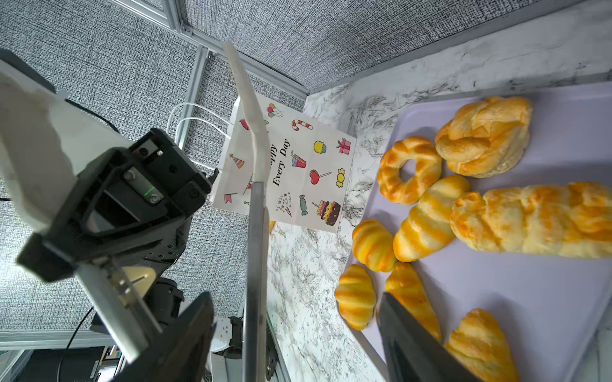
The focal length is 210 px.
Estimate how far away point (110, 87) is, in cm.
66.2
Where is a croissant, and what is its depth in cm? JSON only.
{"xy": [534, 219], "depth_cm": 18.1}
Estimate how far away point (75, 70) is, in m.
0.62
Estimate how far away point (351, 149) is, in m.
0.49
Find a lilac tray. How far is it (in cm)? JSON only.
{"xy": [545, 296], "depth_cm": 19.7}
